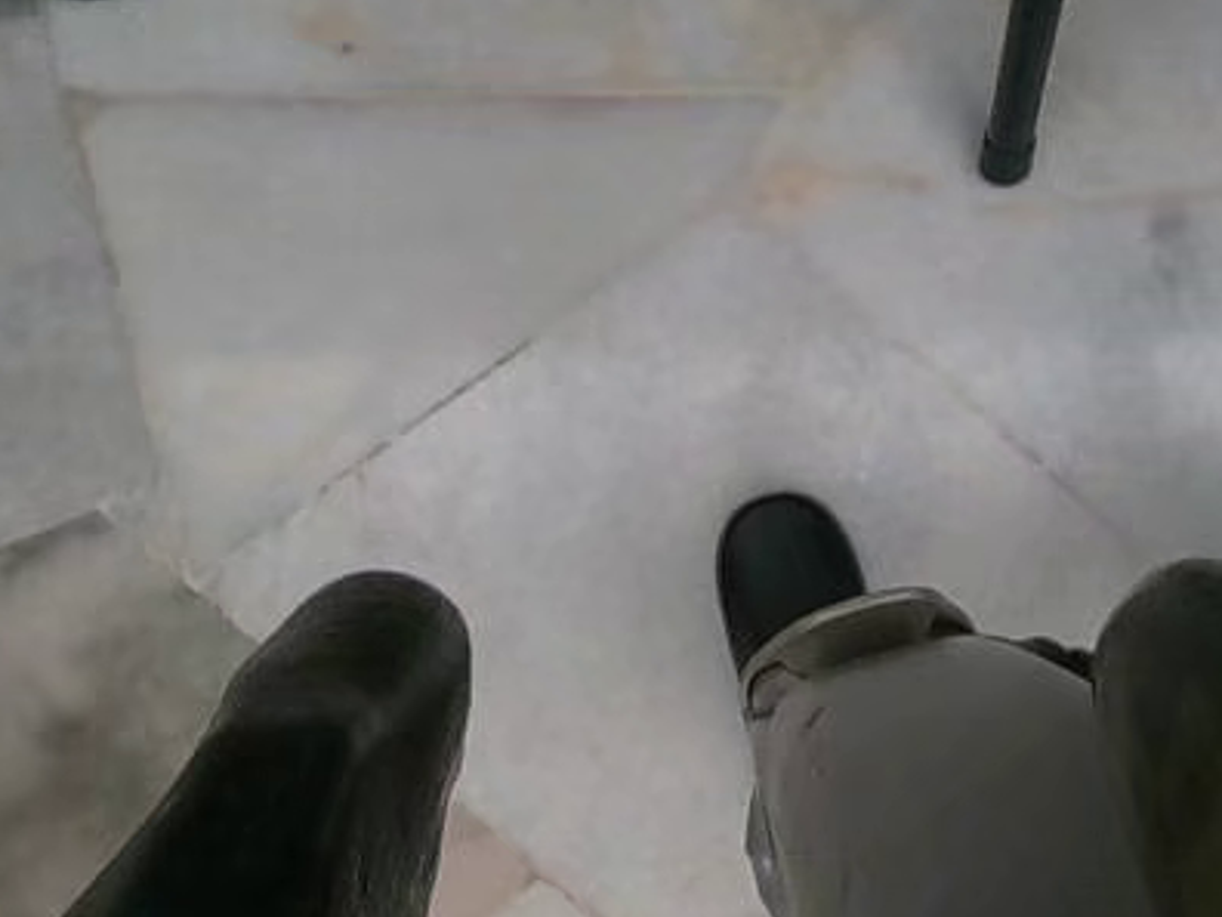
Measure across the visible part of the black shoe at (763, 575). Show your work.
True size ≈ 6.7 cm
Edges: (720, 603), (840, 527)
Size in pixels = √((840 − 720)² + (603 − 527)²) = 142 px
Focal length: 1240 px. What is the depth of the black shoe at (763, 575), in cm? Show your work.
Distance = focal length × true size / size in pixels = 1240 × 6.7 / 142 = 58.5 cm
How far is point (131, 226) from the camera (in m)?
0.584
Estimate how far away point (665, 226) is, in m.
0.578
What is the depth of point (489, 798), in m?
0.616
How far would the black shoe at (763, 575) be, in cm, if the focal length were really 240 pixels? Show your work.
Distance = focal length × true size / size in pixels = 240 × 6.7 / 142 = 11.3 cm
